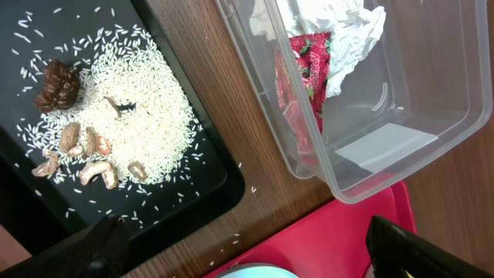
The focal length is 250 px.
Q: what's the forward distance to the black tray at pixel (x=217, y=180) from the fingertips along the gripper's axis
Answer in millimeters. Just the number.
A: 163
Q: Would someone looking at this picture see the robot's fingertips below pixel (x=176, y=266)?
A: no
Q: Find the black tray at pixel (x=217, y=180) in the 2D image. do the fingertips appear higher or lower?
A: lower
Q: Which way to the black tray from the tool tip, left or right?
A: left
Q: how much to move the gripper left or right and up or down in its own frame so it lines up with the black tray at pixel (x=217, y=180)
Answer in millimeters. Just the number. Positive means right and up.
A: [-34, -93]
